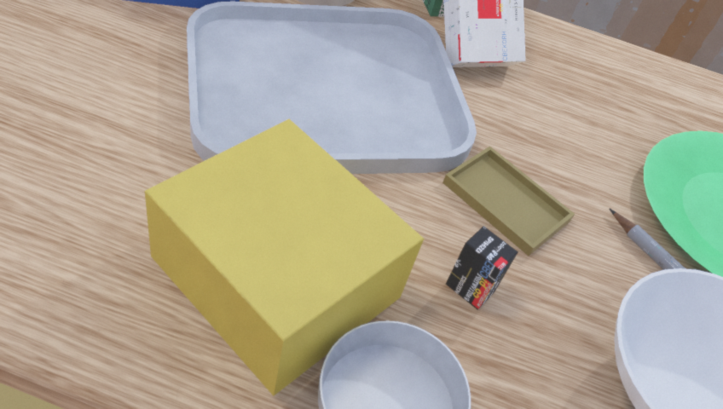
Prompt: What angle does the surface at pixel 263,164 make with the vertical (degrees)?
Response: 90°

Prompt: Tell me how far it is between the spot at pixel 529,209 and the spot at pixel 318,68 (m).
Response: 0.254 m

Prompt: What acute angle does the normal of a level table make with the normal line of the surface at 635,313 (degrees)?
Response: 57°

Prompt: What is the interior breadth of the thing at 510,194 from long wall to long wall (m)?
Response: 0.058 m

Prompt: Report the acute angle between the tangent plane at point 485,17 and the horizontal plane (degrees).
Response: 43°

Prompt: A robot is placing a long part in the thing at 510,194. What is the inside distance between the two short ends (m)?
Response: 0.095 m

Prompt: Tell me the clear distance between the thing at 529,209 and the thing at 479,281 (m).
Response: 0.055 m

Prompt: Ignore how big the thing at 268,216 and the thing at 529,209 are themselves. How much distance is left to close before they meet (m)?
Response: 0.121 m

